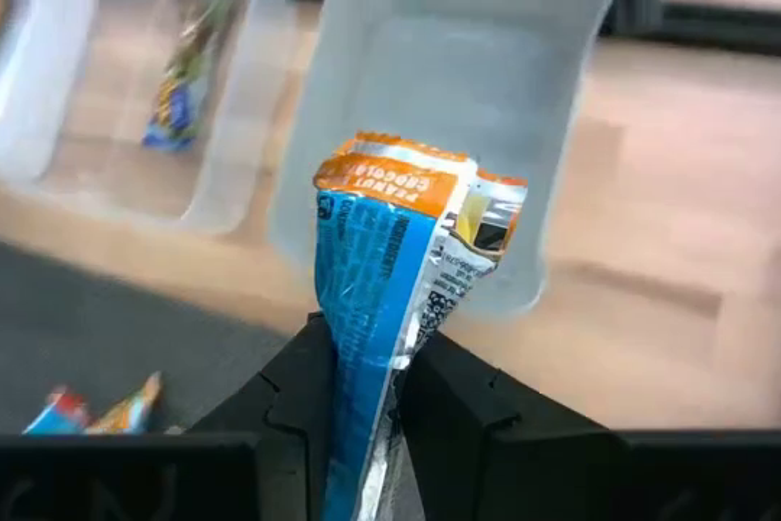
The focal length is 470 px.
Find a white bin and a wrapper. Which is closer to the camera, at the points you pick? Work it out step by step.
White bin: at (451, 73), depth ≈ 30.8 cm
Wrapper: at (410, 197), depth ≈ 7.9 cm
Comparison: 7.9 < 30.8
Closer: wrapper
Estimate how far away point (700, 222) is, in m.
0.270
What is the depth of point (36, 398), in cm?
35.3
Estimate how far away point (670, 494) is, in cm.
3.5
